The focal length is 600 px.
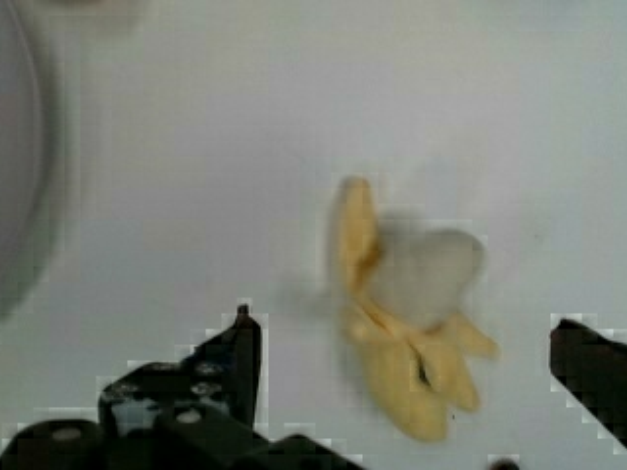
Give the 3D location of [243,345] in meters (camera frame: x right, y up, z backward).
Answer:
(-0.016, -0.025, -0.136)

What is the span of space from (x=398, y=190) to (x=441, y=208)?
2.3 centimetres

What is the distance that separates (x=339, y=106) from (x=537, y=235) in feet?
0.38

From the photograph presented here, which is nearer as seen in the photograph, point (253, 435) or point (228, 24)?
point (253, 435)

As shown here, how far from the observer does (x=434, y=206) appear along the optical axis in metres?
0.30

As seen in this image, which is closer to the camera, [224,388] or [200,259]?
[224,388]

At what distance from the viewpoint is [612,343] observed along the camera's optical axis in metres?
0.15

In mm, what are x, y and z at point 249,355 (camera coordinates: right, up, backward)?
(-14, -27, -133)

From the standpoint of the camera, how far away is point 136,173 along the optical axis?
0.31 meters

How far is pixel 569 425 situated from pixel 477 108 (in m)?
0.15

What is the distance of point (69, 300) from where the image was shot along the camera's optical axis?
1.003 ft

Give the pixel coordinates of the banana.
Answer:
(408, 314)

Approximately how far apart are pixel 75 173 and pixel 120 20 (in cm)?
8.4

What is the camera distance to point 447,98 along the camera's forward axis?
0.31 m

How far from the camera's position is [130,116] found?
310 millimetres

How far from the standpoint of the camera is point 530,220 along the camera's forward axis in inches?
11.60

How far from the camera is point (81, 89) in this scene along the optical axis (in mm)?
311
